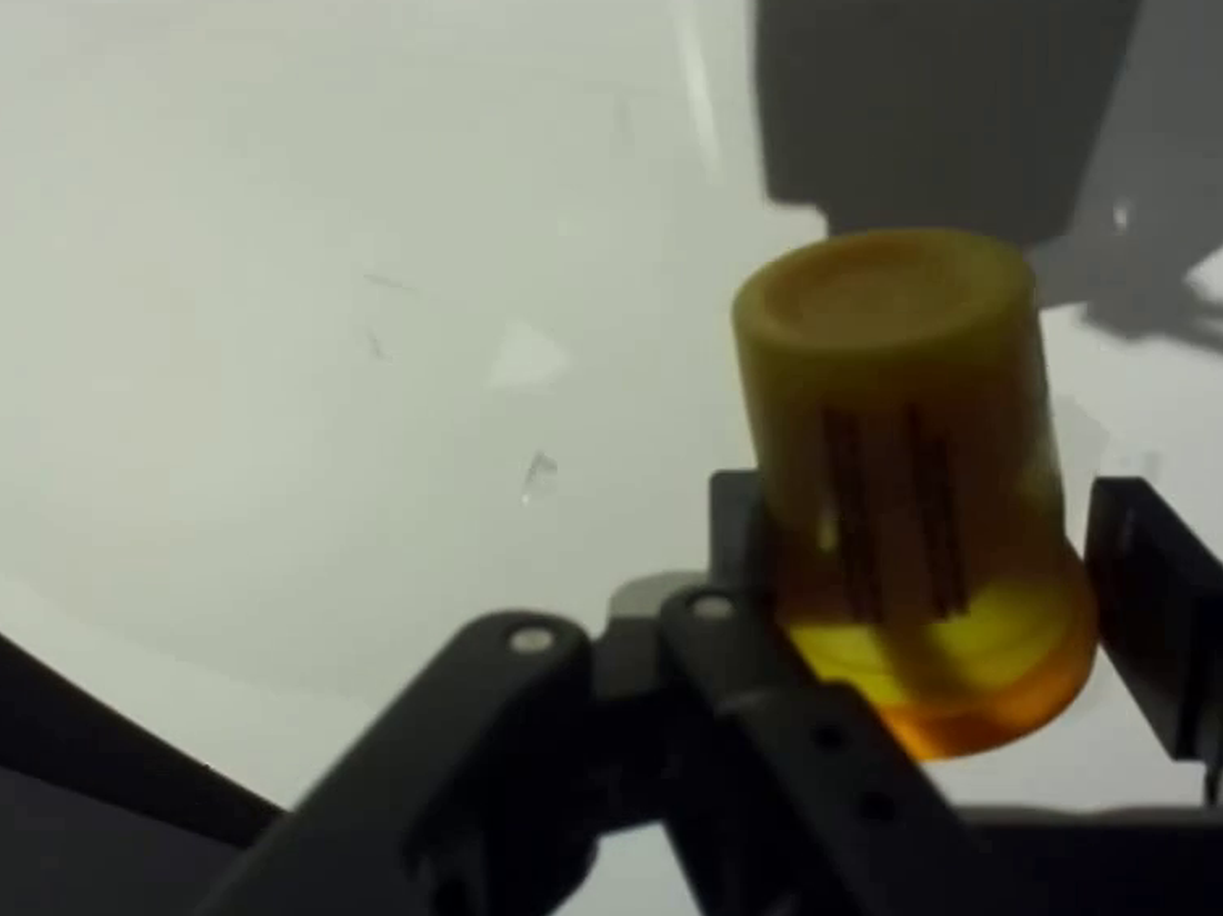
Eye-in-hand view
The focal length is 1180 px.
How wide is the yellow cup @ 907,461, for grasping purposes?
A: 1.5 in
B: 0.9 in
C: 0.3 in
D: 0.5 in
A: 1.5 in

What's the distance from my viewpoint to the yellow cup @ 907,461?
A: 5.5 in
B: 3.2 in
A: 5.5 in

